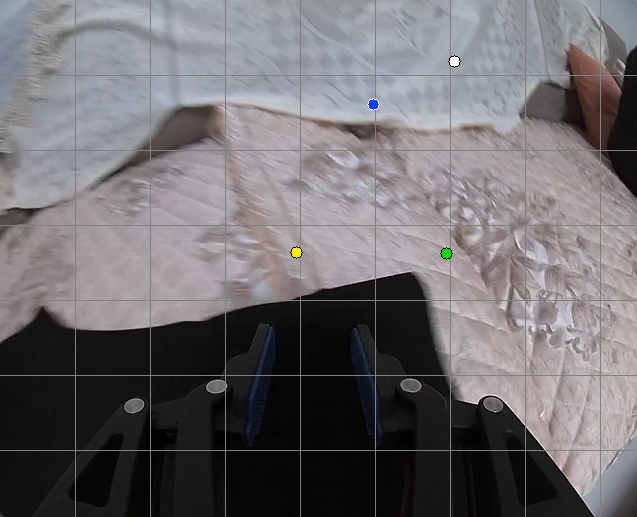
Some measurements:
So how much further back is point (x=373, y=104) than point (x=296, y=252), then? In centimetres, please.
18.7 cm
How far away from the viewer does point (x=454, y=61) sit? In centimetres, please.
38.3 cm
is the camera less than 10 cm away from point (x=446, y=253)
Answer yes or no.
No
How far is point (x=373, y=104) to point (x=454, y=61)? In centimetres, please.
21.0 cm
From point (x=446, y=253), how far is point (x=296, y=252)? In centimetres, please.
11.6 cm
